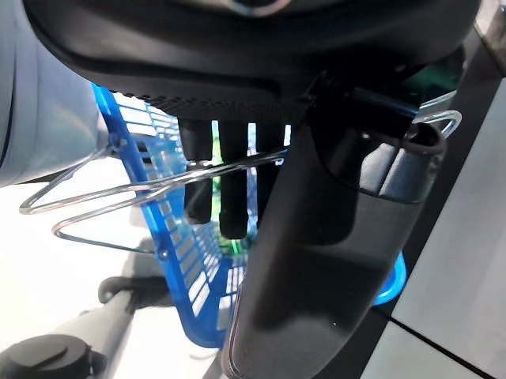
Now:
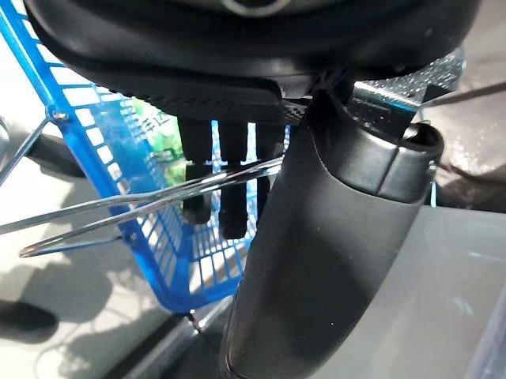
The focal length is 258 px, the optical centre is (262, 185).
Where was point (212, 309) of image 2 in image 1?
hidden
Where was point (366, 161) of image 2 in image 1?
moved
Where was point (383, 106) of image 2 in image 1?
moved
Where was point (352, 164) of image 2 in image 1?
moved
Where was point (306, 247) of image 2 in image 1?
on the gripper
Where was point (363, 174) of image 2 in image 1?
moved
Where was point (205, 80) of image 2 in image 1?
on the gripper
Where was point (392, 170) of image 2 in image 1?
moved
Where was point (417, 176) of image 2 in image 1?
on the gripper
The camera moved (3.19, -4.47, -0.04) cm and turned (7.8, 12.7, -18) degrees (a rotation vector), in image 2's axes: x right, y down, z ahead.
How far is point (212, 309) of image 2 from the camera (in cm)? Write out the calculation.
Match in image 1: hidden, so can't triangulate
Depth by eye ≈ 55.4 cm
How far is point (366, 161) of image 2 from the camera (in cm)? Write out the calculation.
Match in image 1: it moved, so can't triangulate
Depth by eye ≈ 6.2 cm
